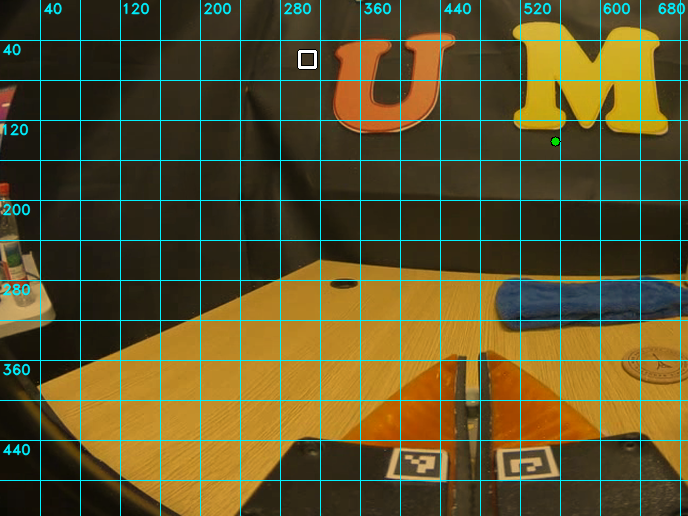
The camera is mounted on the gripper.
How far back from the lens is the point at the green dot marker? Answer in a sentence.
From the viewpoint of this photo, the point at the green dot marker is 53.0 centimeters away.
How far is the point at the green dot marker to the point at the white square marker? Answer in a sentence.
The point at the white square marker lies at a distance from the point at the green dot marker of about 68.1 centimeters.
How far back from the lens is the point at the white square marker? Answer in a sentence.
Looking through the camera, the point at the white square marker is about 77.7 centimeters away.
